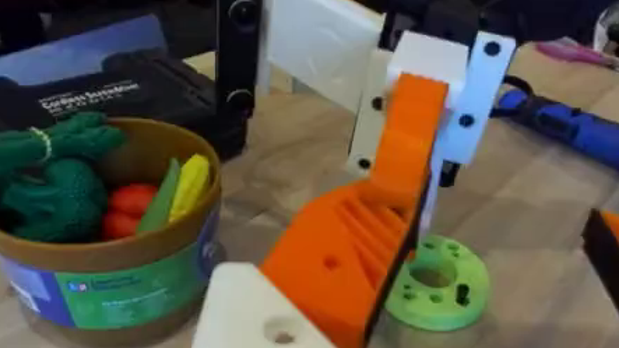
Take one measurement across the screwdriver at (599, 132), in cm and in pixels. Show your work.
Physical span ≈ 4.7 cm
Endpoints: (589, 157), (605, 118)
Span in the image = √((605 - 589)² + (157 - 118)²) = 42 px
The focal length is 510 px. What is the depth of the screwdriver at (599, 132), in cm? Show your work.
Distance from the camera = focal length × physical span / span in the image = 510 × 4.7 / 42 = 57.1 cm
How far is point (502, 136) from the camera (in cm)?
60.9
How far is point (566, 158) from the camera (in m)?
0.58
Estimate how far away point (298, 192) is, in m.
0.48
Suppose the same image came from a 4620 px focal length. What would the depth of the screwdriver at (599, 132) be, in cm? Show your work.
Distance from the camera = focal length × physical span / span in the image = 4620 × 4.7 / 42 = 517.0 cm
